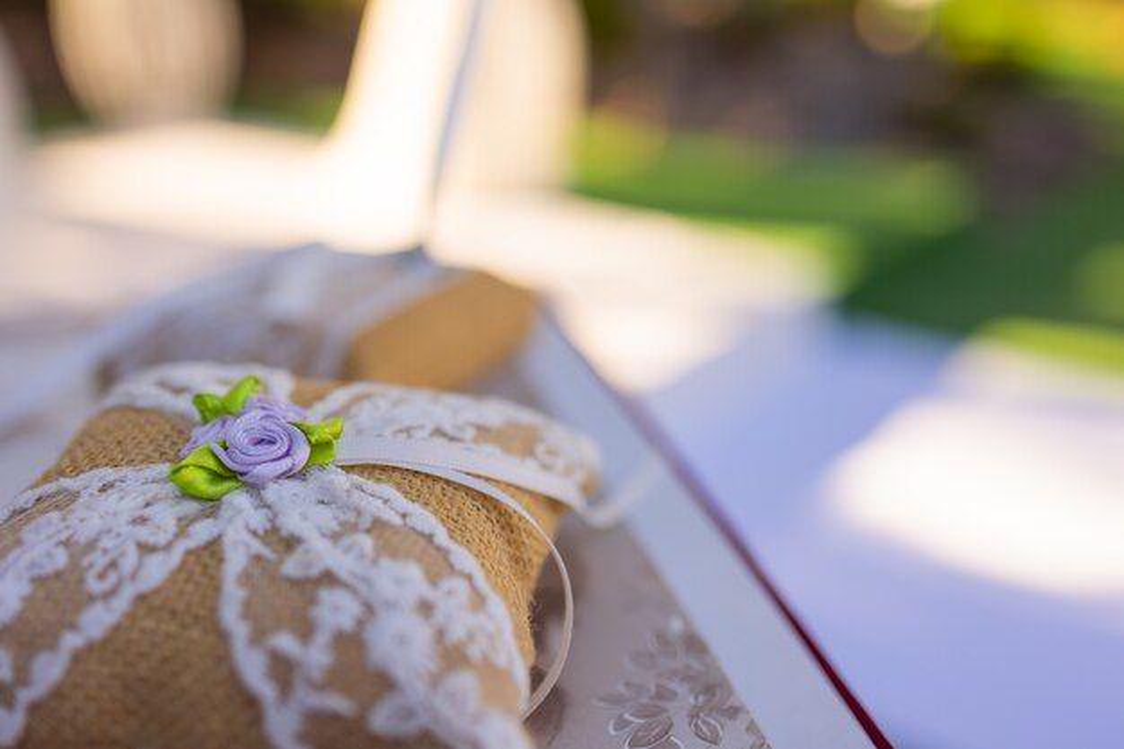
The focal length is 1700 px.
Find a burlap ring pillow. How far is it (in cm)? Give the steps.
Pixel: (342, 324)
Endpoints: (105, 363), (532, 317)
Apparent size = √((532 − 105)² + (363 − 317)²) = 429 px
Actual size ≈ 13.6 cm
Distance = focal length × actual size ÷ apparent size = 1700 × 13.6 ÷ 429 = 53.9 cm
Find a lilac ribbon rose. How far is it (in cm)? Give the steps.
Pixel: (263, 446)
Endpoints: (193, 440), (309, 448)
Apparent size = √((309 − 193)² + (448 − 440)²) = 116 px
Actual size ≈ 2.7 cm
Distance = focal length × actual size ÷ apparent size = 1700 × 2.7 ÷ 116 = 39.6 cm
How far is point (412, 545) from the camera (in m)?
0.374
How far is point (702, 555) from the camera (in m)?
0.488
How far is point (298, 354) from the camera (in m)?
0.517
